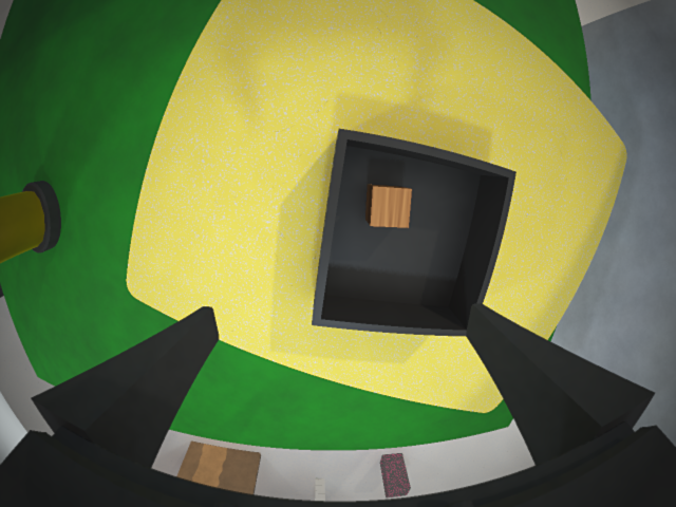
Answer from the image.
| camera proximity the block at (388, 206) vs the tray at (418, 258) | the block |
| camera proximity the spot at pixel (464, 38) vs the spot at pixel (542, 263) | the spot at pixel (464, 38) |
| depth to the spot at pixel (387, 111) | 208 mm |
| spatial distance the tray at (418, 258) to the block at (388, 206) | 68 mm |
